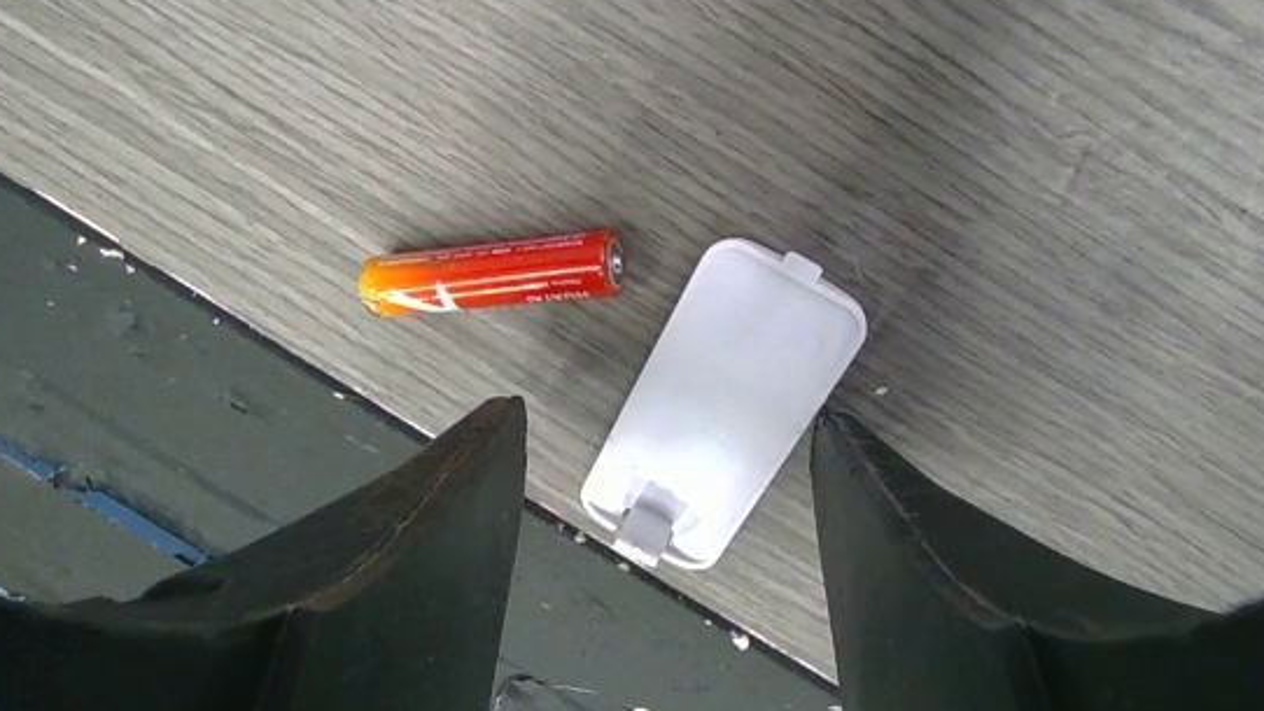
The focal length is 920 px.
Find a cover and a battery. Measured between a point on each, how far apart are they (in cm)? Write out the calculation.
Cover: at (726, 397), depth ≈ 15.0 cm
Battery: at (493, 269), depth ≈ 14.1 cm
Gap in the image plane ≈ 4.2 cm
Depth gap = 15.0 − 14.1 = 0.9 cm
Distance = √(gap in the image plane² + depth gap²) = √(4.2² + 0.9²) = 4.3 cm
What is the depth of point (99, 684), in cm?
4.6
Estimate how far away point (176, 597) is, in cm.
7.1
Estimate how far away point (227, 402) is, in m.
0.176
